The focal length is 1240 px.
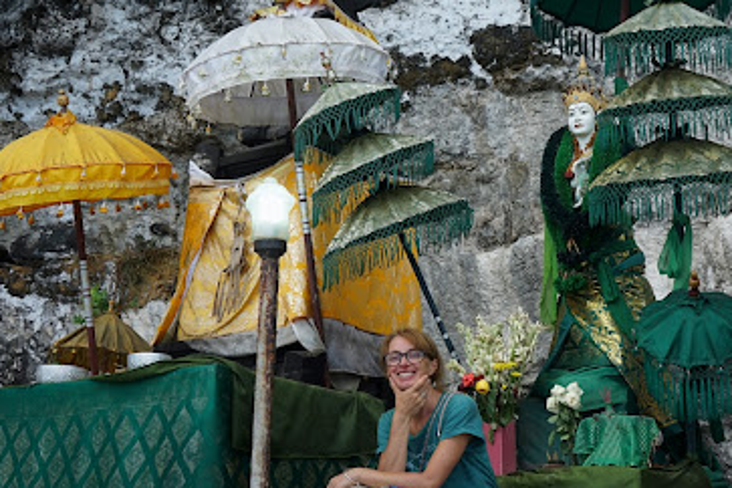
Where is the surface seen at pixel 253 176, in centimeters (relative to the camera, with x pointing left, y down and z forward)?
(65, -39, 729)

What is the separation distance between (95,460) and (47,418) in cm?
35

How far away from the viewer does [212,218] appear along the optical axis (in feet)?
23.5

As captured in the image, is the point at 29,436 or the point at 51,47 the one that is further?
the point at 51,47

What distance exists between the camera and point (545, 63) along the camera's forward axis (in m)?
10.3

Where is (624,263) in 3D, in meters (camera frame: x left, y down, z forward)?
(-1.38, 0.10, 6.56)

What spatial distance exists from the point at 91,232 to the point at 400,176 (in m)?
5.27

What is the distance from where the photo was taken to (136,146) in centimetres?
700

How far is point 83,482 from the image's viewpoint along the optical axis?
16.9 ft

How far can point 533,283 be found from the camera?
9.59m

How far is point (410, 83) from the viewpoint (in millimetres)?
10622

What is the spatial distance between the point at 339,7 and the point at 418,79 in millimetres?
2744

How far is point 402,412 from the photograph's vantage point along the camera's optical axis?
4436 millimetres

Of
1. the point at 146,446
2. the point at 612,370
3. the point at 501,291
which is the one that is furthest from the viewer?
the point at 501,291

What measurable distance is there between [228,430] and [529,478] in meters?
1.42

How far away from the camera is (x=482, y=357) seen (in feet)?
20.8

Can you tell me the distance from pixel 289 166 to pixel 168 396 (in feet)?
7.72

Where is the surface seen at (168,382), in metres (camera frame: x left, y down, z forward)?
(0.80, 0.56, 5.07)

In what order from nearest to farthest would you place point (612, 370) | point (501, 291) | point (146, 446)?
point (146, 446) → point (612, 370) → point (501, 291)

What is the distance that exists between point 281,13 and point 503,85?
12.0 feet

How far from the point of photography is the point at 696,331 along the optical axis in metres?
5.61

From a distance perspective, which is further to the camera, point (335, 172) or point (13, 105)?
point (13, 105)

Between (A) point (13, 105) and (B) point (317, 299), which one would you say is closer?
(B) point (317, 299)
